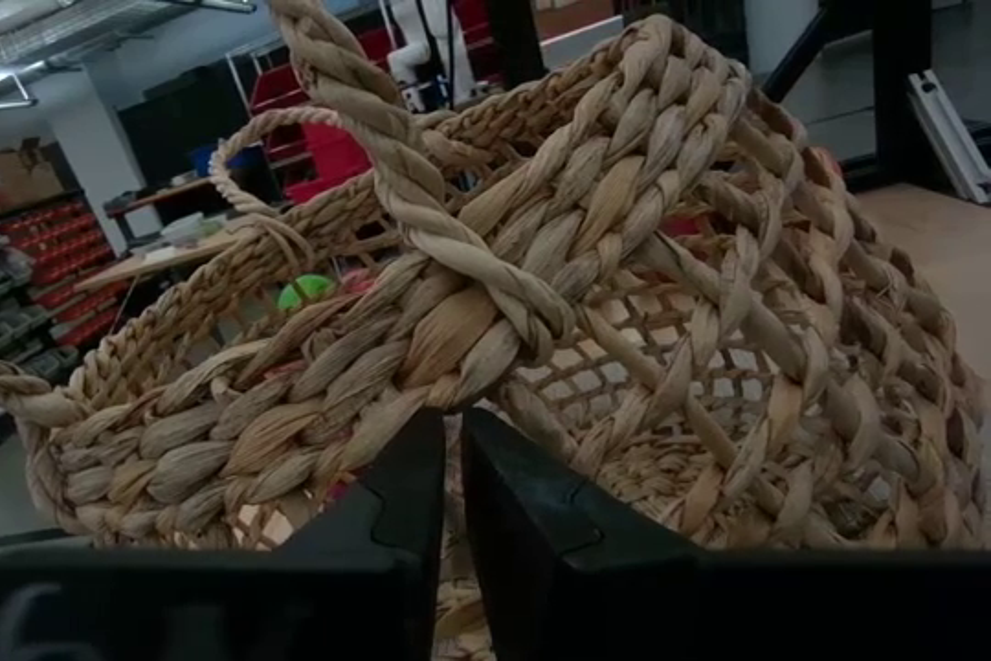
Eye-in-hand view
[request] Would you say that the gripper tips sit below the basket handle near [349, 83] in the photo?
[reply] Yes.
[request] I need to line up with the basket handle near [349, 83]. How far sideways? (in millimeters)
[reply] 22 mm left, approximately.
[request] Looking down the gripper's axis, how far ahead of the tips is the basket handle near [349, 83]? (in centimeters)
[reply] Roughly 2.8 cm.
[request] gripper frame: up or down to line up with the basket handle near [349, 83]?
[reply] Go up.
